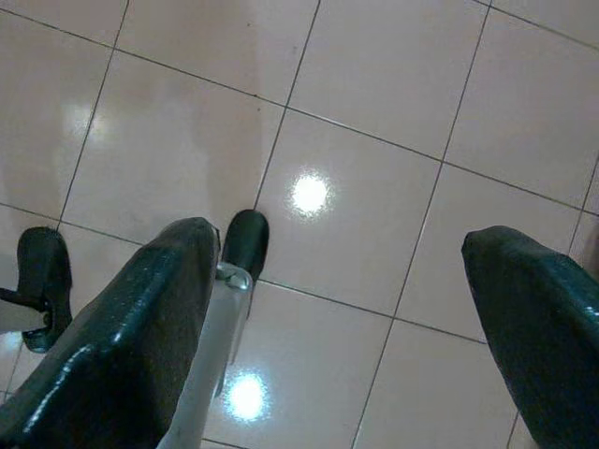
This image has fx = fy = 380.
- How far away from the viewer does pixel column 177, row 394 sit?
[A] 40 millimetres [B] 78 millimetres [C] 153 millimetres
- B
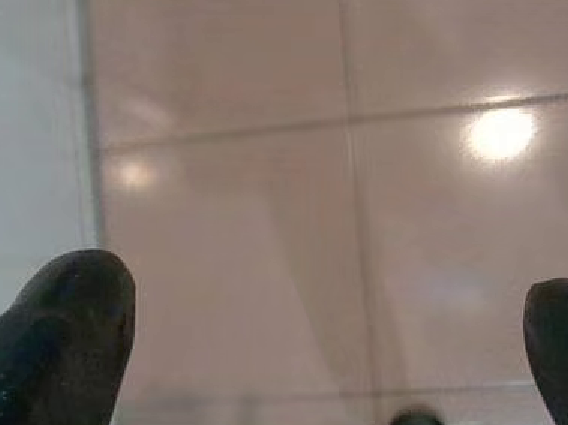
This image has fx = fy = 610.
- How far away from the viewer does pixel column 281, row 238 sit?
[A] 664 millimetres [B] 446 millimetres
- A
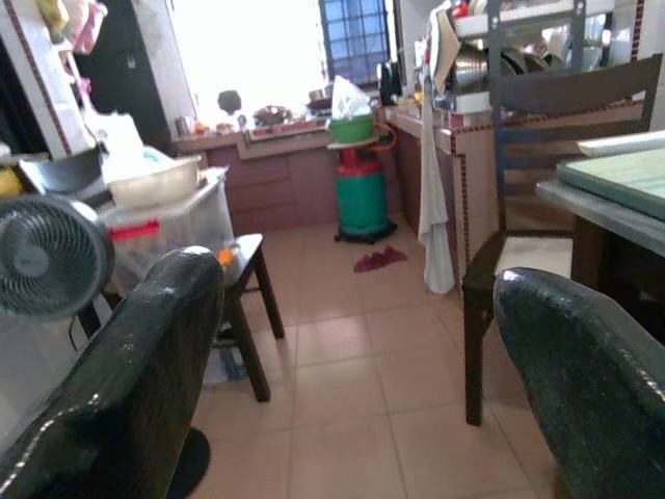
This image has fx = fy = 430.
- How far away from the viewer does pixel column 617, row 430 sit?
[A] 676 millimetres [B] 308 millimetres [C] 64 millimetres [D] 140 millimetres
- C
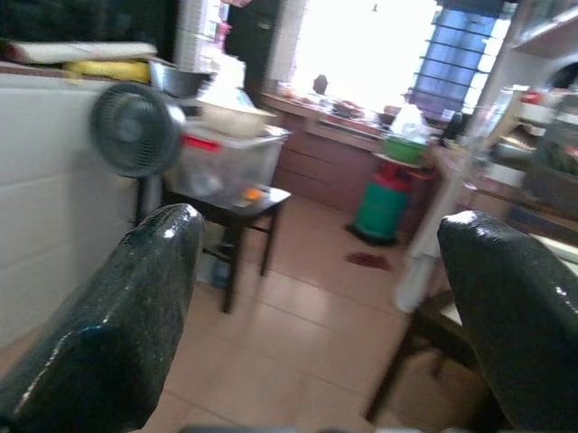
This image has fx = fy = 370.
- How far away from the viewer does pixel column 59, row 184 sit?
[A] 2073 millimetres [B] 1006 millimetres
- B
